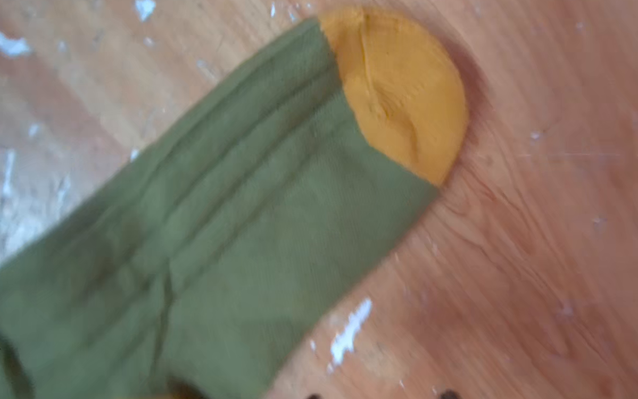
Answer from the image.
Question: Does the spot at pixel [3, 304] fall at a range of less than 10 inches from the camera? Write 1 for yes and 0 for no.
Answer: 1

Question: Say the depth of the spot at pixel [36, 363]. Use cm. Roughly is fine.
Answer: 15 centimetres or so.

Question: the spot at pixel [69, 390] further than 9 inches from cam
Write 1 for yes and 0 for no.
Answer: 0

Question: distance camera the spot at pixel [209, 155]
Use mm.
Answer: The camera is 146 millimetres from the spot at pixel [209, 155].

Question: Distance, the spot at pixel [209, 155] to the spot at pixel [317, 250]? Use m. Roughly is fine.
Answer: That's roughly 0.05 metres.

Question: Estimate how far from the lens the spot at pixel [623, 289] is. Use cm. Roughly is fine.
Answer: 15 centimetres or so.

